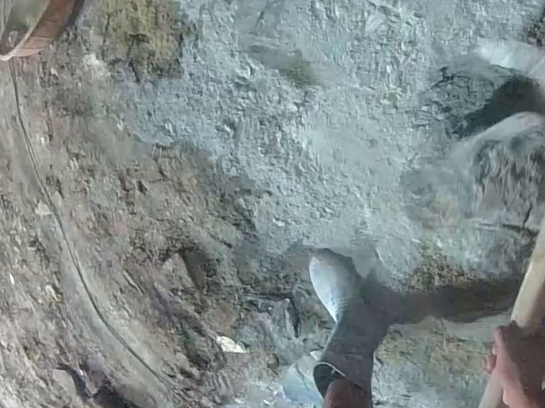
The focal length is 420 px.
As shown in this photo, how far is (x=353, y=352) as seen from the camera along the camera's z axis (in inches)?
30.08

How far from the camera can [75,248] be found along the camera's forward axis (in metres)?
1.25

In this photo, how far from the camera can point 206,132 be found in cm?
92.4

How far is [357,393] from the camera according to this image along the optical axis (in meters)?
0.68

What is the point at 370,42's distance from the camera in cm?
65.0

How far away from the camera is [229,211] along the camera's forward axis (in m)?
0.98

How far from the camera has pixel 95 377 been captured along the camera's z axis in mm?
1395

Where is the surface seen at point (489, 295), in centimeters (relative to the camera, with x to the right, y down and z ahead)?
(47.8, 21.3, 82.9)

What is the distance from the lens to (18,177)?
131.9 cm

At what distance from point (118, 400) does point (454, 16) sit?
1610 mm

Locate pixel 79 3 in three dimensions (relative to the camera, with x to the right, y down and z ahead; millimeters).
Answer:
(-602, -552, 1017)

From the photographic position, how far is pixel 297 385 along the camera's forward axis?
1.07 m

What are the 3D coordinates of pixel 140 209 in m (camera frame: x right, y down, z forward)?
(-0.363, 0.016, 1.097)

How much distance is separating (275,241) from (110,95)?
0.61 metres
